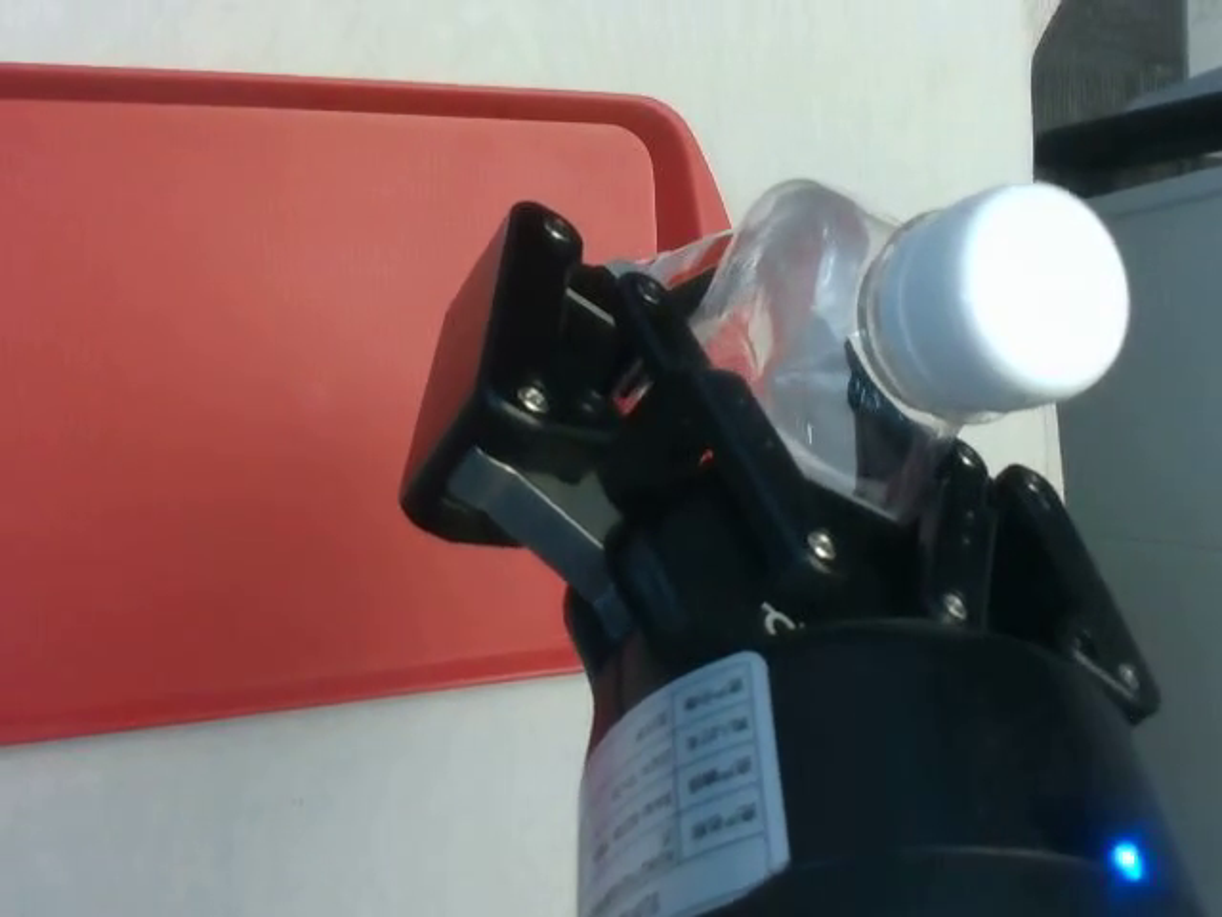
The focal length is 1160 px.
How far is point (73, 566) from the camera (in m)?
0.468
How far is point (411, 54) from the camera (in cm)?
50.6
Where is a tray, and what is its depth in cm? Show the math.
Pixel: (249, 363)
Opposite edges: (364, 83), (364, 698)
Size in the image = 698 - 83 = 615 px
Real size ≈ 26.2 cm
Depth = focal length · real size / size in the image = 1160 · 26.2 / 615 = 49.4 cm
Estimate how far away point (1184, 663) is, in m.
1.130
